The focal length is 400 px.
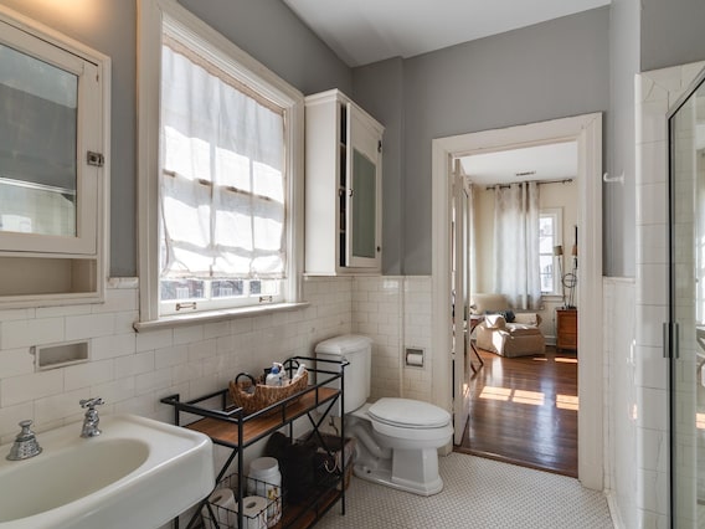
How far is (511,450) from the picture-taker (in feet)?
9.33

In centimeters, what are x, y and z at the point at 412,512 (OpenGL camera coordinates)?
(32, -131, -211)

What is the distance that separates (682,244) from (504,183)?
5.73m

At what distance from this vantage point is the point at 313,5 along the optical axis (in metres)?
2.31

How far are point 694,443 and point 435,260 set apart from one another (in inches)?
64.6

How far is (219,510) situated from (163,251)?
109 cm

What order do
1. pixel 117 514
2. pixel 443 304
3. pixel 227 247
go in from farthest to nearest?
1. pixel 443 304
2. pixel 227 247
3. pixel 117 514

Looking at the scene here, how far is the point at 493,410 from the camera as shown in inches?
143

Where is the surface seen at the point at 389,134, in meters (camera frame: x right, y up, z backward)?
(0.26, 0.95, -2.91)

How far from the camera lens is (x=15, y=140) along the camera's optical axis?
1074 millimetres

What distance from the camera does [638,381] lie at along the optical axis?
4.99ft

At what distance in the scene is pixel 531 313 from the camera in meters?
6.44

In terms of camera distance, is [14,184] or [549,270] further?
[549,270]

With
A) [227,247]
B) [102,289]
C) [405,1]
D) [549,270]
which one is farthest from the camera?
[549,270]

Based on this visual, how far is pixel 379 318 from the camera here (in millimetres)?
2919

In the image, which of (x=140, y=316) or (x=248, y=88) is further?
(x=248, y=88)

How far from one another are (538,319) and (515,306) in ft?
1.41

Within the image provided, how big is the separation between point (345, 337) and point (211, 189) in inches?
54.3

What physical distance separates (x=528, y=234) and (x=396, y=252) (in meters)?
4.62

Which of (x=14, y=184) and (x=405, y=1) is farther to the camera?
(x=405, y=1)

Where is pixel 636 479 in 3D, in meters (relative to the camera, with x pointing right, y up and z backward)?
(1.09, -0.83, -1.56)

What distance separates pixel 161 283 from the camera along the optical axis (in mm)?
1605

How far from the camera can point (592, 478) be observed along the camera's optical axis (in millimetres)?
2364
